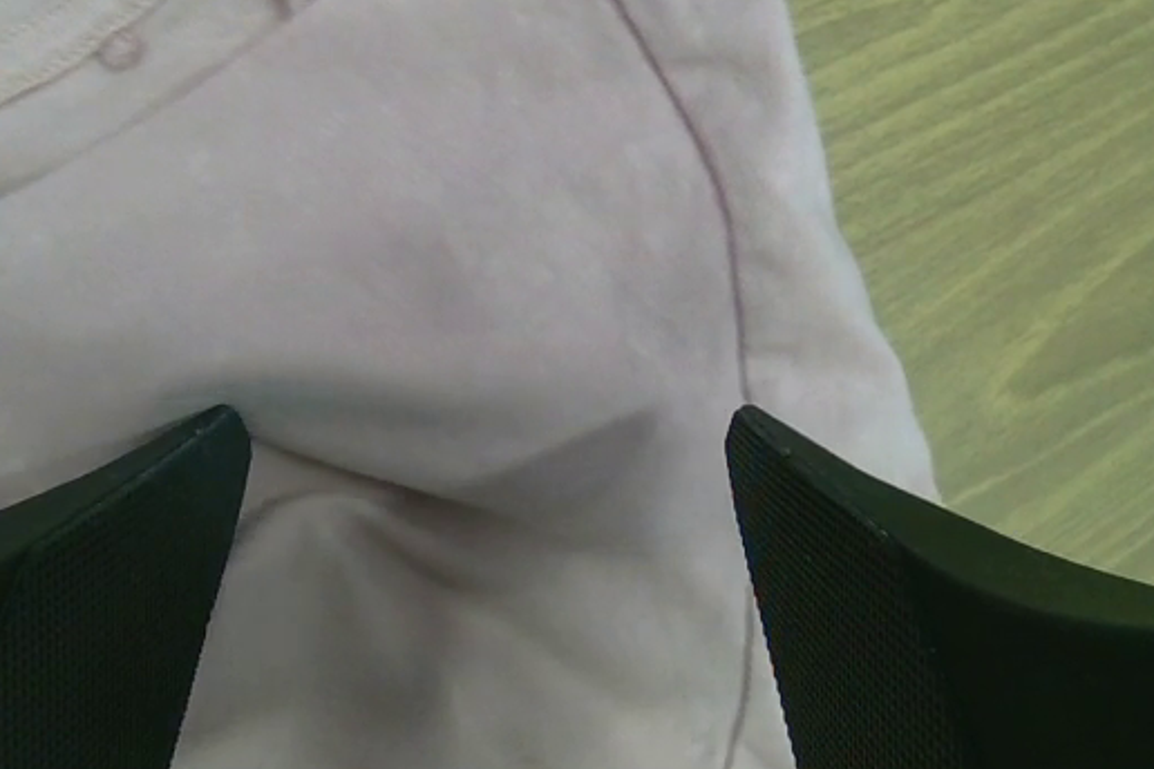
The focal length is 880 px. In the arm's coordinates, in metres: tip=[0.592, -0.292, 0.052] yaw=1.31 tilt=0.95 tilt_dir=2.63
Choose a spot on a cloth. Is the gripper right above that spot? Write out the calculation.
Cloth: at (356, 106)
Where the gripper would land: (461, 416)
Offset right in the image ≈ -0.019 m
Offset up in the image ≈ 0.056 m
Image right, in the arm's axes = (cos(yaw), sin(yaw)) = (cos(1.31), sin(1.31)) = (0.258, 0.966)
Image up, in the arm's axes = (-sin(yaw), cos(yaw)) = (-0.966, 0.258)
Move = offset right × image right + offset up × image up = -0.019 × (0.258, 0.966) + 0.056 × (-0.966, 0.258) = (-0.059, -0.004) m
Goal = tip + move = (0.592, -0.292) + (-0.059, -0.004) = (0.533, -0.296) m
Length of the move = √((-0.059)² + (-0.004)²) = 0.059 m
Lined up (within 0.02 m)? 0.059 ≥ 0.02, so no
